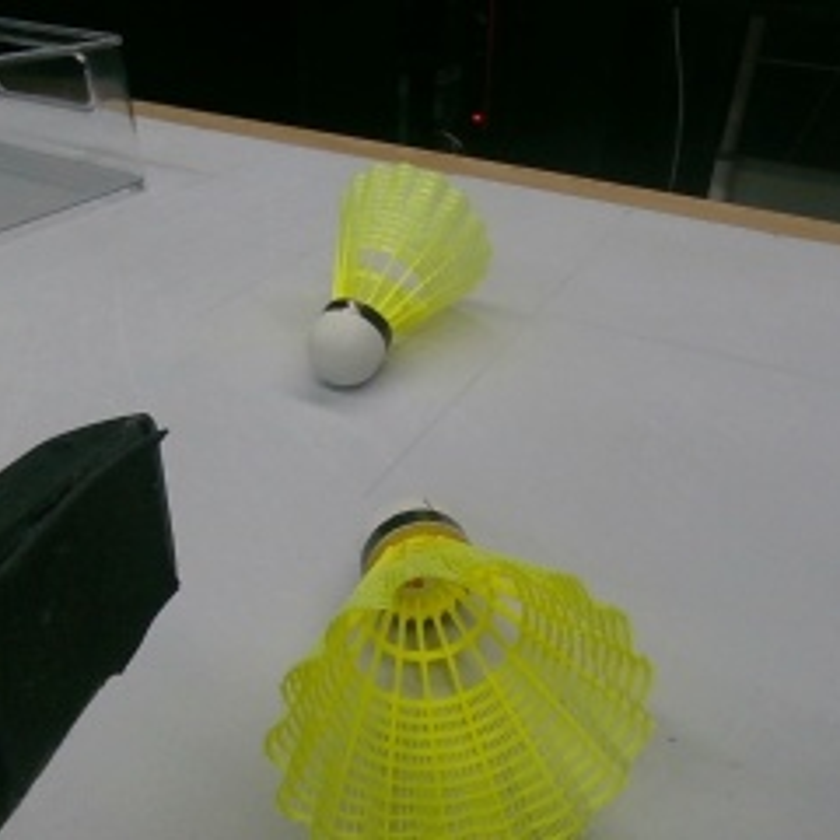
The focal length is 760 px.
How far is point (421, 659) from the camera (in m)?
0.170
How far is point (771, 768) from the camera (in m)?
0.159
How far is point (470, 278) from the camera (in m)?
0.297
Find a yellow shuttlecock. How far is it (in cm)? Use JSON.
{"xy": [414, 239], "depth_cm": 27.6}
